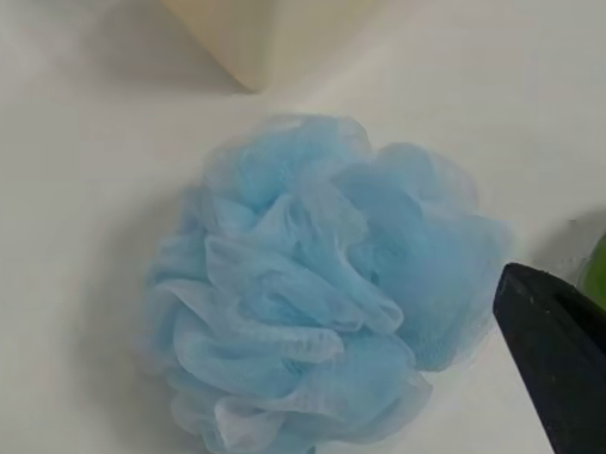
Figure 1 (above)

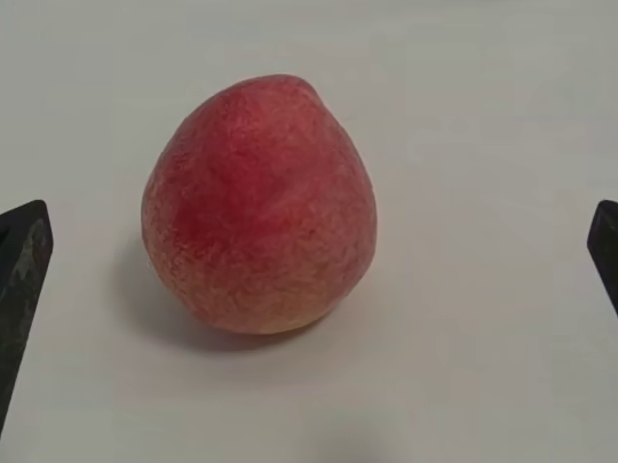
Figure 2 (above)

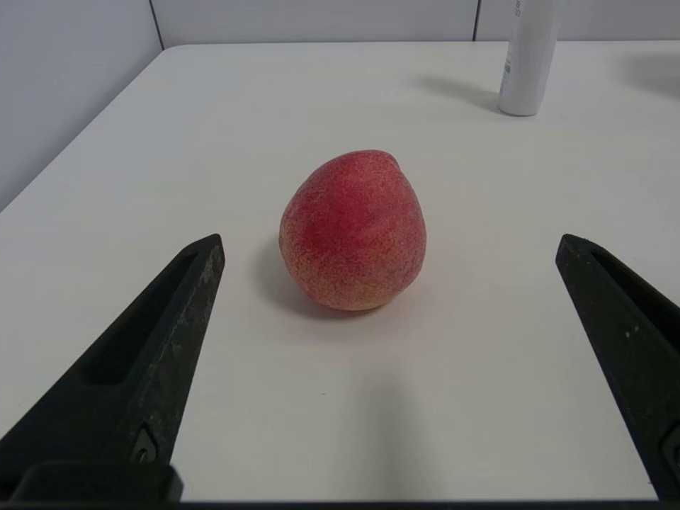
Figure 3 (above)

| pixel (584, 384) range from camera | 7.9 in. |
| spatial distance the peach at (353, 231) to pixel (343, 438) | 3.4 in. |
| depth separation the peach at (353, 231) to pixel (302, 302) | 1.9 in. |
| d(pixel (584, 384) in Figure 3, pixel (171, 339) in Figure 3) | 7.3 in. |
